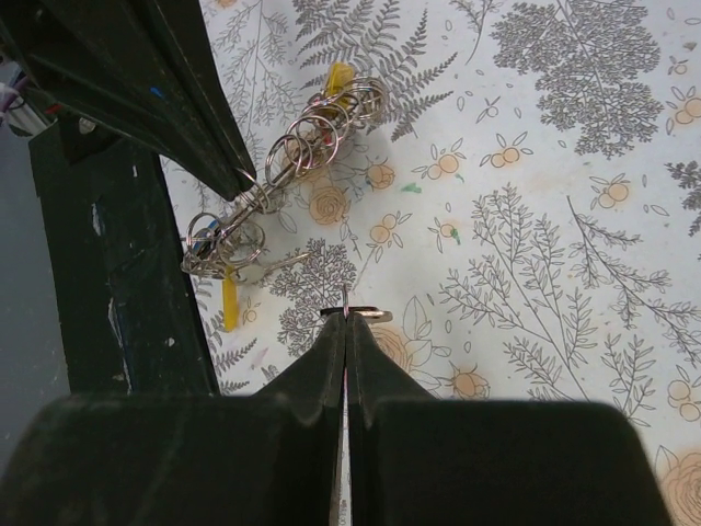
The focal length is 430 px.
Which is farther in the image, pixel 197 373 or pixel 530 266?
pixel 197 373

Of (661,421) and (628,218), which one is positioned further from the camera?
(628,218)

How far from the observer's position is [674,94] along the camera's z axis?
23.4cm

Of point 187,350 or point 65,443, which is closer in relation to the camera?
point 65,443

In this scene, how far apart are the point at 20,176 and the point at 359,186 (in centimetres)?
33.8

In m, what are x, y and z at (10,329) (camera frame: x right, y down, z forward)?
(-0.291, 0.052, 0.363)

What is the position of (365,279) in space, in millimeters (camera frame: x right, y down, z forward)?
(9, 8, 269)

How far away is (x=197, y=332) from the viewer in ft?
0.997

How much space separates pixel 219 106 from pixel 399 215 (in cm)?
14.6

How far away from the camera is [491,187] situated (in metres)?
0.255

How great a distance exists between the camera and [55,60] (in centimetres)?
14.0

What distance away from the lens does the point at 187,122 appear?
0.469ft

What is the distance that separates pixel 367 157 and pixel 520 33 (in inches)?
4.84

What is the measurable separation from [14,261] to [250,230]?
0.242 meters

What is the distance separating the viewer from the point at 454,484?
0.030 meters

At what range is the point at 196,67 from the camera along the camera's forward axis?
138mm

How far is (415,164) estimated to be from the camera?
274 millimetres

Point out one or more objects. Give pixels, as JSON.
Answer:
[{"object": "keyring", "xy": [290, 153]}]
